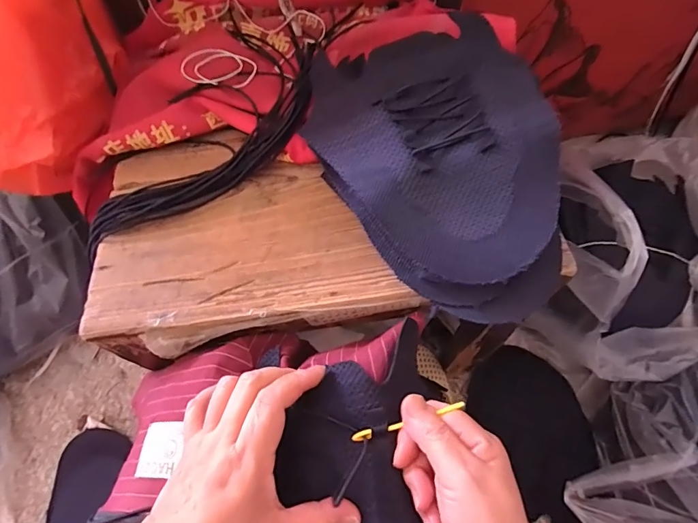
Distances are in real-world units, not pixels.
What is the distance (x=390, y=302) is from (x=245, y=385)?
0.468ft

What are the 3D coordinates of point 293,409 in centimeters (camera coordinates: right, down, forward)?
(-4.2, 11.1, 31.3)

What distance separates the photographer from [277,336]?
0.40 meters

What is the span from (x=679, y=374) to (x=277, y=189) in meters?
0.53

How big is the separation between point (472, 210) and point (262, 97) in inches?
9.59

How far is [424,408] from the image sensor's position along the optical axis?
292mm

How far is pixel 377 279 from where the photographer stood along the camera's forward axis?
0.37 meters

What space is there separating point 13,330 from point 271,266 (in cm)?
61.3

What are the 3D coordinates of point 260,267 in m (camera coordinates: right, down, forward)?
(-0.080, 0.005, 0.375)

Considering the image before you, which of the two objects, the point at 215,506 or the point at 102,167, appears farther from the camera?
the point at 102,167

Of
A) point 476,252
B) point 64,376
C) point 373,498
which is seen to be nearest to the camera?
point 373,498

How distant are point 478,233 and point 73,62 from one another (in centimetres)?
41.5

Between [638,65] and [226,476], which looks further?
[638,65]

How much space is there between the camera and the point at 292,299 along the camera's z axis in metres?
0.36

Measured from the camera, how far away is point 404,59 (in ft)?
1.19

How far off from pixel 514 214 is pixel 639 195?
44.1 centimetres

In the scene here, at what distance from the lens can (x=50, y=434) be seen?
752 millimetres

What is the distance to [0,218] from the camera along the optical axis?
675 millimetres

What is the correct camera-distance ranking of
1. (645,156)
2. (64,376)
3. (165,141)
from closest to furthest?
(165,141)
(645,156)
(64,376)

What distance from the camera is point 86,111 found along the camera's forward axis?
1.407ft

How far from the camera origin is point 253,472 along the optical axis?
0.26 metres

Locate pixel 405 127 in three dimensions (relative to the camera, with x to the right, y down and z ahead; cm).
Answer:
(4.6, -10.9, 34.0)

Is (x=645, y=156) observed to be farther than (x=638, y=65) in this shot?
No
